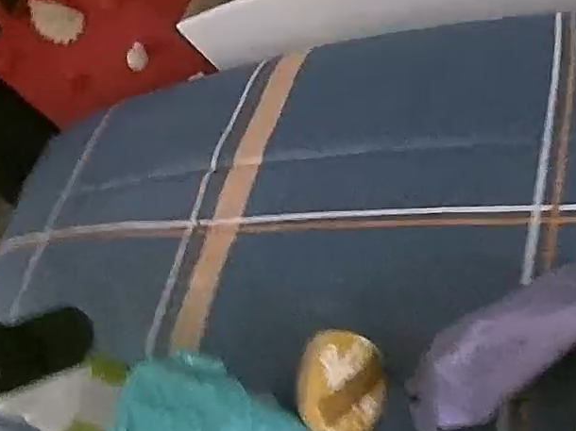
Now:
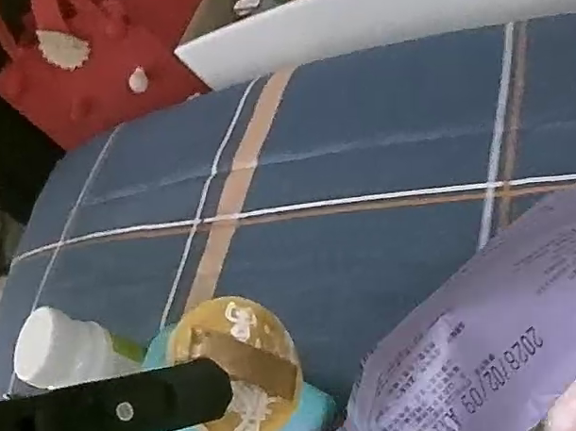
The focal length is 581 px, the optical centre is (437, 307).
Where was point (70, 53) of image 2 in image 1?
[64, 25]
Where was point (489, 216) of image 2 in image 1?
[534, 246]
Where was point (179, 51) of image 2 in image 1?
[182, 26]
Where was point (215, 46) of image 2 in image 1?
[222, 22]
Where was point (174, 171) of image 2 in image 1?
[170, 162]
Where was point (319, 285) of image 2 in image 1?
[328, 312]
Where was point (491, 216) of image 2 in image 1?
[536, 246]
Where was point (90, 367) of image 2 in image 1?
[66, 395]
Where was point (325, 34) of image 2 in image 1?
[344, 14]
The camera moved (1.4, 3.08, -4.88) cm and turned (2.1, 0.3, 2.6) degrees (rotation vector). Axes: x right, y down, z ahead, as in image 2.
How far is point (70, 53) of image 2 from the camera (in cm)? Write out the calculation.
Match in image 1: (64, 25)
Lens distortion: too large to triangulate
Depth ≈ 51.3 cm
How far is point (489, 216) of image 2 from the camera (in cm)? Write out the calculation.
Match in image 1: (534, 246)
Lens distortion: small
Without the rotation = (534, 246) rotated by (-2.1, -0.3, -2.6) degrees = (528, 263)
Disparity in y = 263 - 216 = 47 px
Pixels from centre = 263 - 307 = -44 px
Depth = (focal length * move down - pixels from centre * move ahead) / disparity = (581 * 3.08 - (-44) * (-4.88)) / 47 = (1789.48 - 214.72) / 47 = 1574.76 / 47 = 33.5 cm
